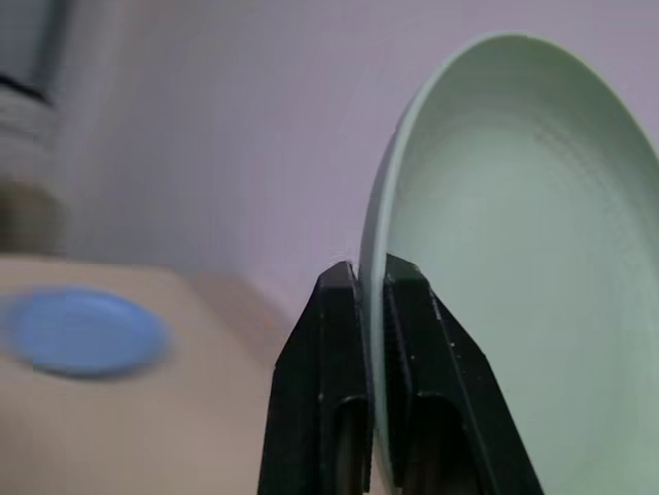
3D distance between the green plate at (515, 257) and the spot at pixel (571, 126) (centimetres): 6
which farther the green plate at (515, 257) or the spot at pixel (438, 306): green plate at (515, 257)
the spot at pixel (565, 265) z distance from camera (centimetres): 16
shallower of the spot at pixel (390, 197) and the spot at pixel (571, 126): spot at pixel (390, 197)
